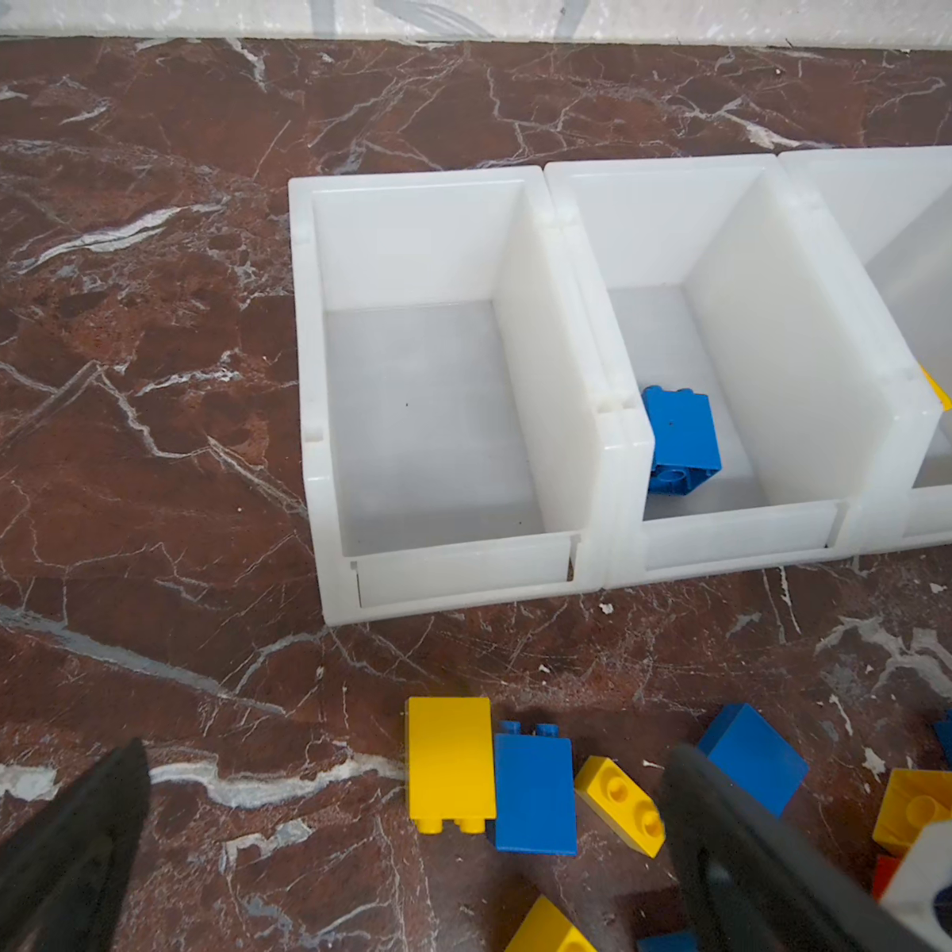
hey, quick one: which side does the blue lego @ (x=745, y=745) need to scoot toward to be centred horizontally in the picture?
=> Left.
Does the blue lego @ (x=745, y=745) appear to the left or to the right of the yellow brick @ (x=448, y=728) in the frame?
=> Right.
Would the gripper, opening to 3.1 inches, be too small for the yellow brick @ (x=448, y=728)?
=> No.
